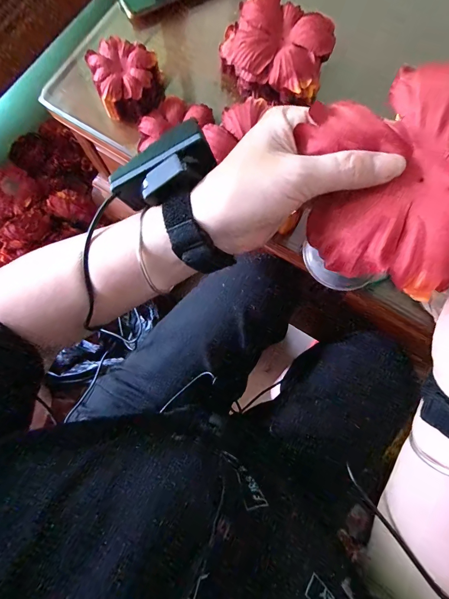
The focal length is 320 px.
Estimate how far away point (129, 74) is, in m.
0.38
